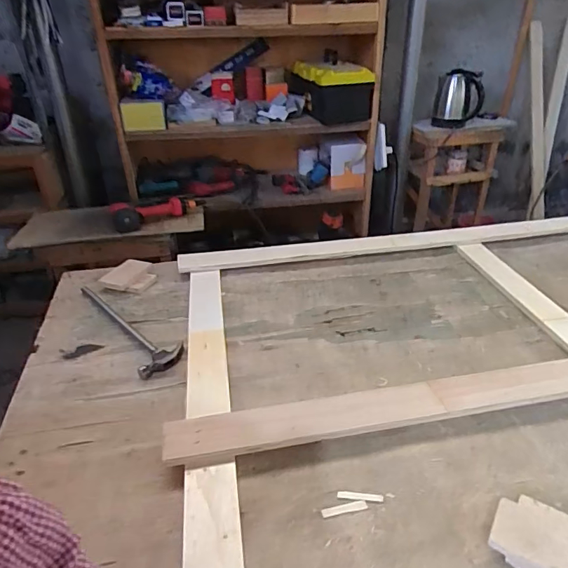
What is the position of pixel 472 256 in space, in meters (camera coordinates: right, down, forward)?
(0.489, -0.072, 1.198)

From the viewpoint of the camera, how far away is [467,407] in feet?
2.394

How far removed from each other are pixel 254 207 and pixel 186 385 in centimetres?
121.8

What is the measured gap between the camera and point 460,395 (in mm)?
744

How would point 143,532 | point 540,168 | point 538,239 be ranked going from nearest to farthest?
point 143,532 → point 538,239 → point 540,168

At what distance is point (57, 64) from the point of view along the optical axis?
1675 millimetres

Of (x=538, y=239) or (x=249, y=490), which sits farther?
(x=538, y=239)

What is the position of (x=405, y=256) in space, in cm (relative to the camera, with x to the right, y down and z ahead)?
(32.1, -7.3, 122.1)

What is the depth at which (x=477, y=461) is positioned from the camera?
669 millimetres

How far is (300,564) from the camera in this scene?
55.0 cm

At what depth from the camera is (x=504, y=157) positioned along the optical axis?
2.407 meters

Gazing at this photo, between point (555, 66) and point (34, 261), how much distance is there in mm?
2630

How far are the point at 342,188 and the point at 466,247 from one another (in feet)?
2.896

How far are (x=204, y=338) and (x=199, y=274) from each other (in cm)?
24.6

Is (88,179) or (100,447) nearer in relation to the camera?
(100,447)

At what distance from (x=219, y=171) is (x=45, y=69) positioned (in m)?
0.737

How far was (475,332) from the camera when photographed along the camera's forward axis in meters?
0.927

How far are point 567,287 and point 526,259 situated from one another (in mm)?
155

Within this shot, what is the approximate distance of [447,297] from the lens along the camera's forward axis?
3.417 feet

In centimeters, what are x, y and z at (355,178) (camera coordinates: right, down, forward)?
(30.8, -45.6, 200.1)

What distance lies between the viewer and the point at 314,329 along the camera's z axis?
95.0cm

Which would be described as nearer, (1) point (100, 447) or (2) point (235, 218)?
(1) point (100, 447)

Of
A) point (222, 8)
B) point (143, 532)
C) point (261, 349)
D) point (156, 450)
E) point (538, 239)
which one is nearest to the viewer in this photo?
point (143, 532)
